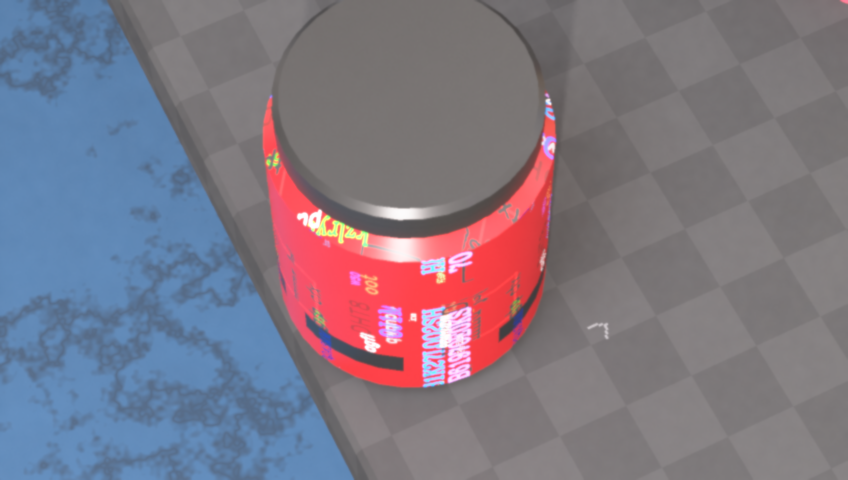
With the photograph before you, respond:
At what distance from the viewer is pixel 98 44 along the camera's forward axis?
1683 mm

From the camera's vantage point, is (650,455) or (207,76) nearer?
(650,455)

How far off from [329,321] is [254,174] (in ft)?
0.26

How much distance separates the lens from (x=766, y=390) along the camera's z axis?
0.77m

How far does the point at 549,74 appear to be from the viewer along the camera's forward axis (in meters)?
0.82

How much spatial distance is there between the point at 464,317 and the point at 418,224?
56 mm

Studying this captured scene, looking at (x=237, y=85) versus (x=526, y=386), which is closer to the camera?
(x=526, y=386)

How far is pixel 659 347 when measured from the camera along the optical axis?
0.77m

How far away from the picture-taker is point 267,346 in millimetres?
1580

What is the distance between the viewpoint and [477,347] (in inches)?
29.50

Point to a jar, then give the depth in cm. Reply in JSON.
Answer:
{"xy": [410, 186], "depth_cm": 67.9}

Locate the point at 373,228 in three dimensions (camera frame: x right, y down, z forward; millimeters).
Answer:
(-13, -3, 683)

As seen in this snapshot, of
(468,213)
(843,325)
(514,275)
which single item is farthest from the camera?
(843,325)

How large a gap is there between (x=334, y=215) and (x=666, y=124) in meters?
0.16

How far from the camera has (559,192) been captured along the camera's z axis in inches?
31.46

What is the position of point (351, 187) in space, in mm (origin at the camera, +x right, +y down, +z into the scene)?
(-19, -14, 679)

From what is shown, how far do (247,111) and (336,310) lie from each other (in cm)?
10.7

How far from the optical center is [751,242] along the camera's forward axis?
2.594 ft
